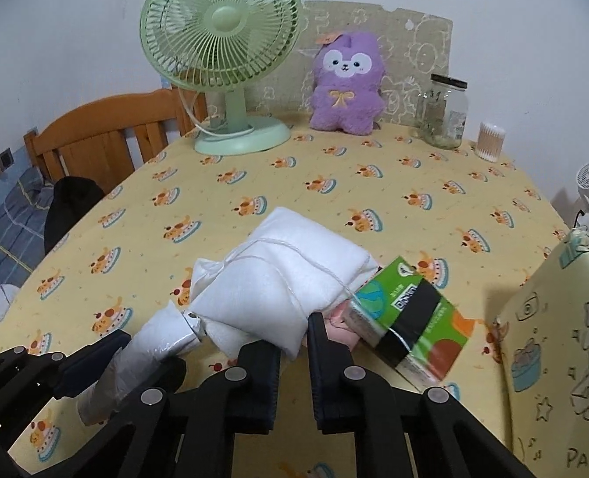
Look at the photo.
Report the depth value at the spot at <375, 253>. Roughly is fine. 9 in.
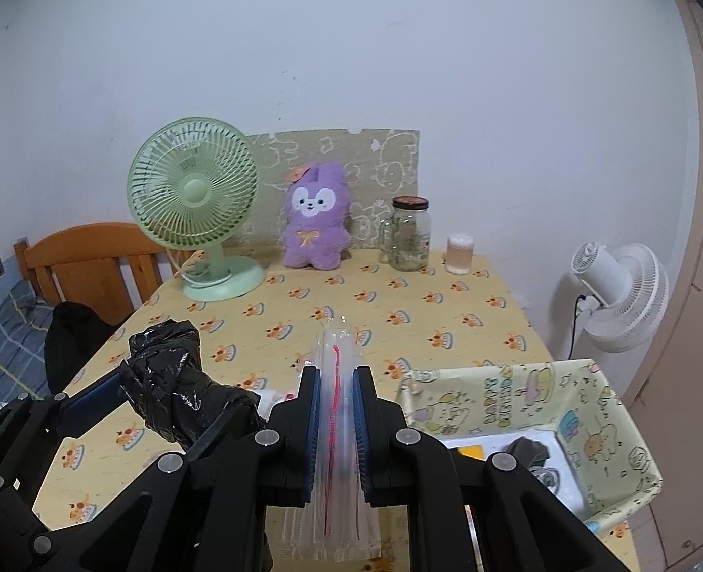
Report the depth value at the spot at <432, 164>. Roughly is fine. 25 in.
